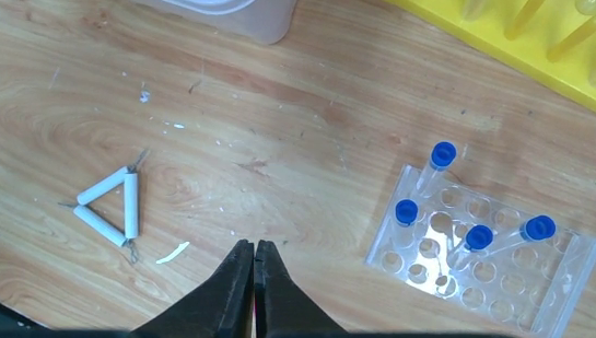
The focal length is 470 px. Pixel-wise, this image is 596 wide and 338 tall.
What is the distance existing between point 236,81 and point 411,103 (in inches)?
5.52

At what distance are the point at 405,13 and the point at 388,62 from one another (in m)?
0.04

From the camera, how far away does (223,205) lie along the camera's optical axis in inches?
15.04

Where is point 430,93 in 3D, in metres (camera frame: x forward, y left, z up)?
(0.361, -0.099, 0.056)

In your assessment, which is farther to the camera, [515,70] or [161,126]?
[161,126]

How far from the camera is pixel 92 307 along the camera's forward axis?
0.40 m

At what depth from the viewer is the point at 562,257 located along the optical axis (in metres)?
0.33

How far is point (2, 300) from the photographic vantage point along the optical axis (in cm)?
41.2

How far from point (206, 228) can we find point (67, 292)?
143 millimetres

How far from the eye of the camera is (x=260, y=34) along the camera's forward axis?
13.46 inches

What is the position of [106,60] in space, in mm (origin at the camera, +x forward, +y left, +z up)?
(410, 169, 95)

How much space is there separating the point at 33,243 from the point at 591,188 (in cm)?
45.4

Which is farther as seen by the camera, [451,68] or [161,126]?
[161,126]

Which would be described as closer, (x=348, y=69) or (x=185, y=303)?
(x=185, y=303)

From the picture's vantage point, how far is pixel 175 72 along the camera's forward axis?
398mm

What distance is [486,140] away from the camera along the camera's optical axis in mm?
351

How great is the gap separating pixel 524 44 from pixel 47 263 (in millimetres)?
424

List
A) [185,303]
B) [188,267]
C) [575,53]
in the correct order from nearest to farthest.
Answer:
1. [185,303]
2. [575,53]
3. [188,267]

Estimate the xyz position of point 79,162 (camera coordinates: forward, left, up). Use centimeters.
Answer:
(40.8, 19.4, 0.6)

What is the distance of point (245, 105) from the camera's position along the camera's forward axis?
0.39 m

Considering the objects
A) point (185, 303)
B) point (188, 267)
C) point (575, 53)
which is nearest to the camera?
point (185, 303)

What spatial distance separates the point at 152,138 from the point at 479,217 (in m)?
0.27

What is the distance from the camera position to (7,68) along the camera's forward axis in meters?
0.43
